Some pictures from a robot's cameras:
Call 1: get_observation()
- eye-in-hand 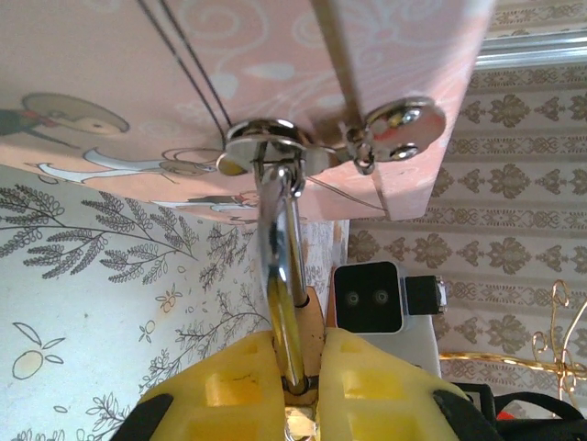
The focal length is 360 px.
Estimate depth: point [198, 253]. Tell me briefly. Estimated at 18.7 centimeters.
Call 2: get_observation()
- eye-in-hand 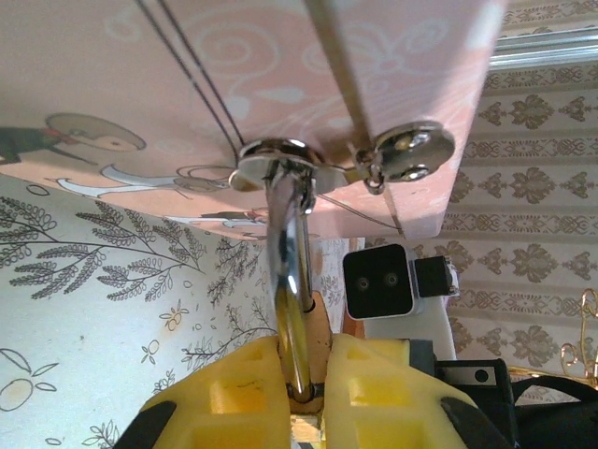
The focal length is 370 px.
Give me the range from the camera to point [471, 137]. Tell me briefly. Estimated at 70.3 centimeters.
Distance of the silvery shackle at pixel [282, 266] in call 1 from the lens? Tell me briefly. Its depth is about 6.5 centimeters.
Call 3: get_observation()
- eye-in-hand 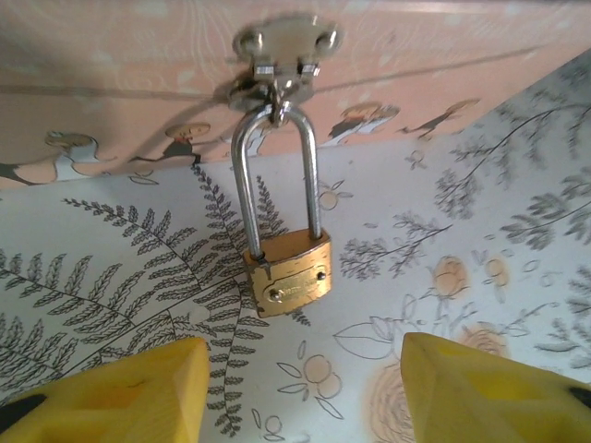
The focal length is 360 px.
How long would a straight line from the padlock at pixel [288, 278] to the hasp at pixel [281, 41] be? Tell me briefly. About 7.2 centimeters apart.
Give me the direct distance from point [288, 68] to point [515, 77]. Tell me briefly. roughly 9.0 centimeters
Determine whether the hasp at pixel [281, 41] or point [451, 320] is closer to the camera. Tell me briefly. The hasp at pixel [281, 41] sits closer.
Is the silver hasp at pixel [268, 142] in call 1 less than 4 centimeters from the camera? No.
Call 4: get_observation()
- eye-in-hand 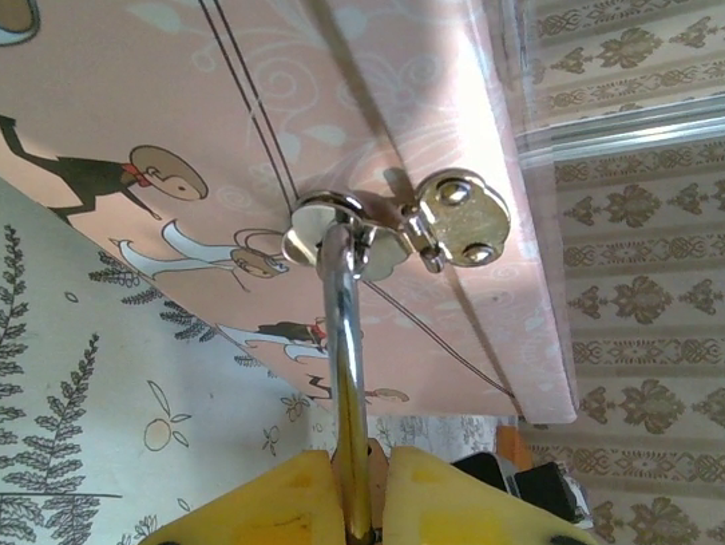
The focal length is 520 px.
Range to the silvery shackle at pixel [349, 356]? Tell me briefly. I'd estimate 7.6 centimeters.
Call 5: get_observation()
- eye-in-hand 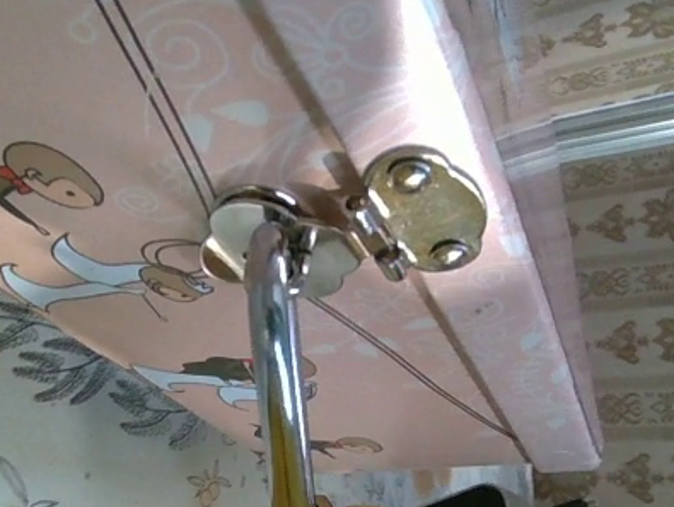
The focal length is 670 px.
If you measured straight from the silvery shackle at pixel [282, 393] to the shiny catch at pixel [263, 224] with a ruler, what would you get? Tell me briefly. Around 2.2 centimeters.
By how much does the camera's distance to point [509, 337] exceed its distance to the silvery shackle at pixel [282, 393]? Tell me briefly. About 3.4 centimeters.
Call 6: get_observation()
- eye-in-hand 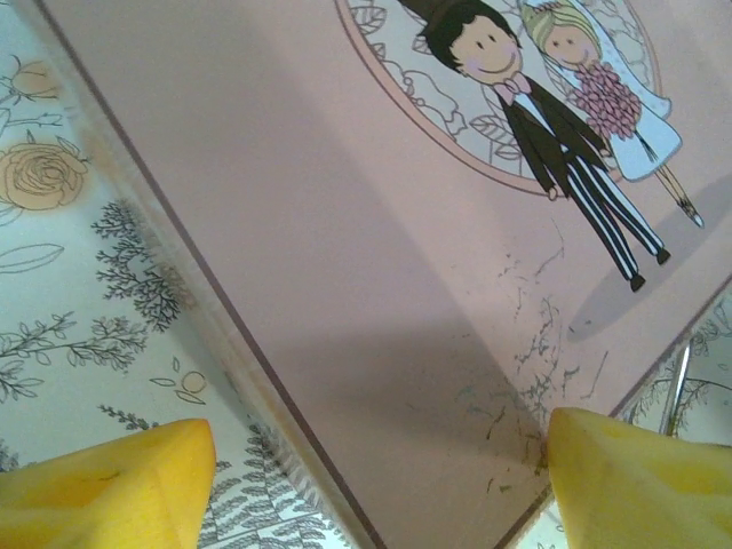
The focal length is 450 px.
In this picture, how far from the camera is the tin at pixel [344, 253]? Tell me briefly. Approximately 9.1 centimeters.
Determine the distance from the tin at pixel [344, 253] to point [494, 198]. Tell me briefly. It's about 4.1 centimeters.
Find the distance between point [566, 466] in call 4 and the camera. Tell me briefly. That's 66.2 centimeters.
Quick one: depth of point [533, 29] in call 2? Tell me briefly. Its depth is about 65.0 centimeters.
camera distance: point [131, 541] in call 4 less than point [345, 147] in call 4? No.
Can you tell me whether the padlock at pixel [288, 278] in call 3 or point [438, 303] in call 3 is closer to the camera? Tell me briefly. The padlock at pixel [288, 278] in call 3 is nearer.
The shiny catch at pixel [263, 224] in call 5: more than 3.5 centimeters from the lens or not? Yes.
